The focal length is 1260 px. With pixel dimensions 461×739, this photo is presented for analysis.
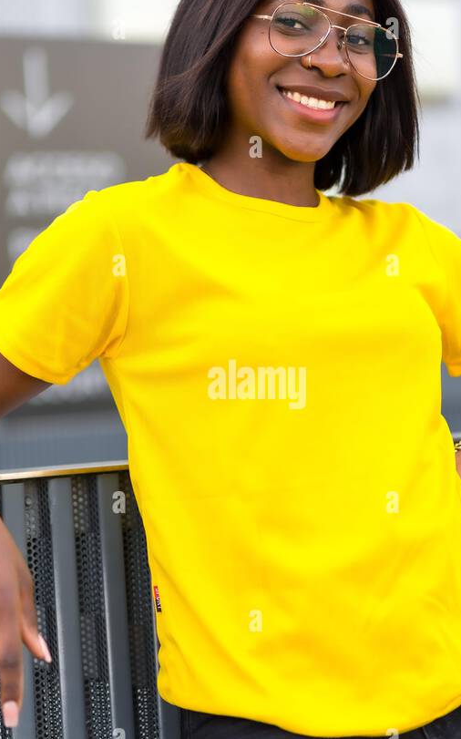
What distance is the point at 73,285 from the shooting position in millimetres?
1109

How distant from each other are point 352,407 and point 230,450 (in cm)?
12

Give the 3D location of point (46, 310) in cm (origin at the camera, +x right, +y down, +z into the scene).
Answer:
(-16, -5, 111)

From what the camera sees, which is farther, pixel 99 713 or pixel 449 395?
pixel 449 395

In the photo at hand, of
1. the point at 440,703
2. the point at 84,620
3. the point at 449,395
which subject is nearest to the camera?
the point at 440,703

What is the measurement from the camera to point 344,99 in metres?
1.27

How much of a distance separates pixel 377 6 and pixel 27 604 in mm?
709

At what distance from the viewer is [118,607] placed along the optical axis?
136 cm

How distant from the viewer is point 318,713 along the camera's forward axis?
1.07 metres

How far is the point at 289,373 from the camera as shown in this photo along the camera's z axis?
3.67 feet

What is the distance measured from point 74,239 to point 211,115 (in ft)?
0.71

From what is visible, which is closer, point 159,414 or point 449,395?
point 159,414

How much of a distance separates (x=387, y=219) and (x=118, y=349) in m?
0.33

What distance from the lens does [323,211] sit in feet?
4.15

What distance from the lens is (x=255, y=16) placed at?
48.3 inches

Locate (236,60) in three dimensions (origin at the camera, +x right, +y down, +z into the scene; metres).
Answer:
(0.01, -0.30, 1.24)

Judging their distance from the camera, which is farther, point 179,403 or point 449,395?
point 449,395

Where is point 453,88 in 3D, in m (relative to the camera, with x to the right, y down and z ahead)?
(1.05, -1.32, 6.01)

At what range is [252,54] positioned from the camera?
48.4 inches

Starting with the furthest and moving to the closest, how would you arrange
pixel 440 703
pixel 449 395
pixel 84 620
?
1. pixel 449 395
2. pixel 84 620
3. pixel 440 703

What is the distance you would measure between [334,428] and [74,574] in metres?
0.38

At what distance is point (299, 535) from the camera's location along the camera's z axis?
1.09 metres

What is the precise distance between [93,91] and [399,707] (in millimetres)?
4044
